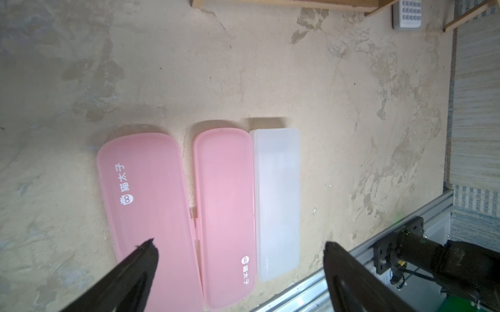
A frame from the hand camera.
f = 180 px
Compute the distance between the fingertips and the pink case near (223,147).
Answer: 5.0 in
